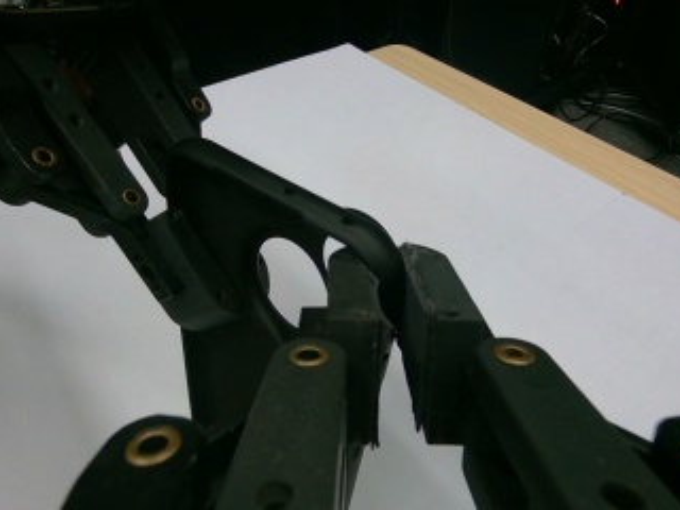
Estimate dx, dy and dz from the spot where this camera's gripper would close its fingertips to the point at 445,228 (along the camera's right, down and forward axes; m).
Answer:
(0.076, -0.028, 0.262)

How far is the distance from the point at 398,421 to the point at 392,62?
0.52 meters

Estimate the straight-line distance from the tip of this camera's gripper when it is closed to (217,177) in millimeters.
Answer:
51

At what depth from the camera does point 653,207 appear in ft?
1.39

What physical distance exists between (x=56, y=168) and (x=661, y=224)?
0.43m

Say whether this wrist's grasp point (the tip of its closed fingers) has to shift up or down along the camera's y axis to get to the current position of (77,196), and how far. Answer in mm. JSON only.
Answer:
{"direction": "up", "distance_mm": 22}

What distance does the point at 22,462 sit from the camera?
0.25 metres

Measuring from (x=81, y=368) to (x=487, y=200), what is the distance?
0.33 m

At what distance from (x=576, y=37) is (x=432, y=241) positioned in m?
1.71

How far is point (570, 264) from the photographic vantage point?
34.7cm

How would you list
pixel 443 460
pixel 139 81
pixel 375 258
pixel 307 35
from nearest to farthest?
1. pixel 375 258
2. pixel 139 81
3. pixel 443 460
4. pixel 307 35

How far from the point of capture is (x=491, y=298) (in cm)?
32.5

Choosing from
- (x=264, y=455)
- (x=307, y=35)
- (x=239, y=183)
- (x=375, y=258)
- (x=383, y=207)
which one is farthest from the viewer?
(x=307, y=35)

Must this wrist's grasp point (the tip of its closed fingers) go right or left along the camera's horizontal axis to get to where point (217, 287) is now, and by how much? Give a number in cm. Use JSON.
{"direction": "left", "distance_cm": 4.5}

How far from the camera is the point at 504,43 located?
152.9cm

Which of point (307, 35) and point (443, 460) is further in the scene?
point (307, 35)

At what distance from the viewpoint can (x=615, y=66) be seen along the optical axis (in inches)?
69.36

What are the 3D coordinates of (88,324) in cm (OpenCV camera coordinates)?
(-17.0, 4.7, 31.1)

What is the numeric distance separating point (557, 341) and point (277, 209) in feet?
0.84

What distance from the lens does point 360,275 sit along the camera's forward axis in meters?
0.09

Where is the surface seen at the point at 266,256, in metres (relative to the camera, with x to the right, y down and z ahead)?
(-0.056, 0.001, 0.353)

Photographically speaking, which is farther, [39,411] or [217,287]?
[39,411]

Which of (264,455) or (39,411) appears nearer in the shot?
(264,455)

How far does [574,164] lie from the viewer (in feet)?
1.53

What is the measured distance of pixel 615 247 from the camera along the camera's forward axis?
14.13 inches

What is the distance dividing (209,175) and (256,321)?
0.05 m

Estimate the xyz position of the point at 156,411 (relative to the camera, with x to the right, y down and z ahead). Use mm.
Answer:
(-107, 91, 269)
